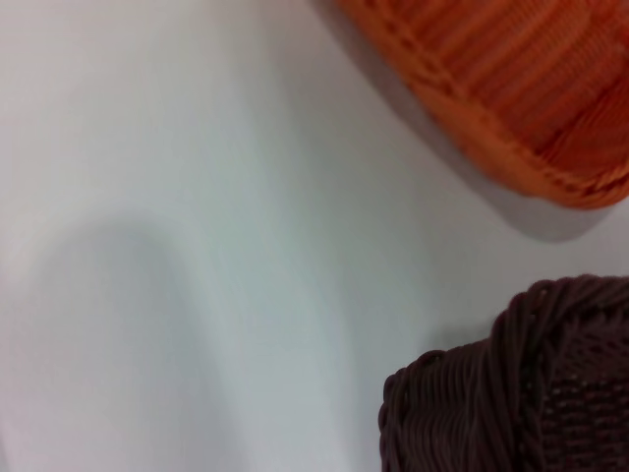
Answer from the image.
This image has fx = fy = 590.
Q: distance from the surface at (363,262) to the surface at (168,70)?
A: The distance is about 16.2 cm.
Q: If I'm looking through this camera, how far away is the surface at (259,212)?
A: The depth is 34.9 cm.
Q: What's the depth to the surface at (363,262)?
A: It's about 36.0 cm away.
Q: How far away from the viewer does the surface at (168,70) sit?
A: I'd say 35.3 cm.
Q: Please report the distance between the lens and the surface at (219,297).
A: Roughly 33.7 cm from the viewpoint.
